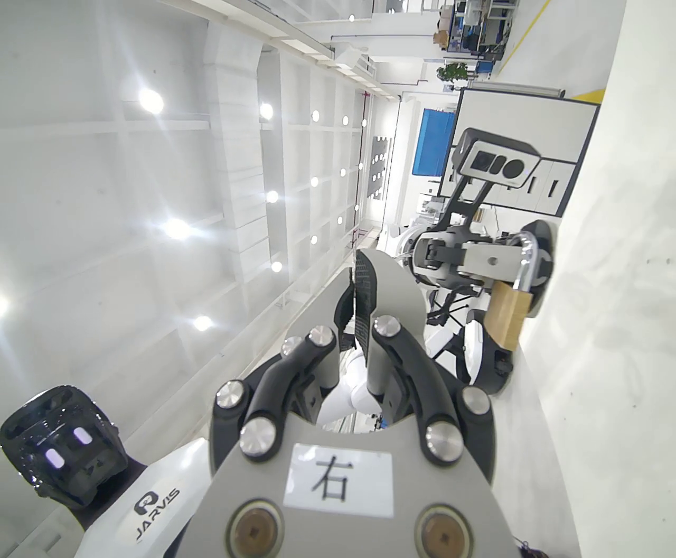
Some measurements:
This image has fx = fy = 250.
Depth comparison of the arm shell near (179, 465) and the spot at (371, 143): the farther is the spot at (371, 143).
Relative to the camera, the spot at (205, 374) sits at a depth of three hundred sixty-nine centimetres.
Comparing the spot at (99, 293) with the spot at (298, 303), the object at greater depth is the spot at (298, 303).
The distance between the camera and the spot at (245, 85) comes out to three hundred twenty-six centimetres.
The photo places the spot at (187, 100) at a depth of two hundred seventy-nine centimetres.
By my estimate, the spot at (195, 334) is three hundred forty-nine centimetres from the camera.
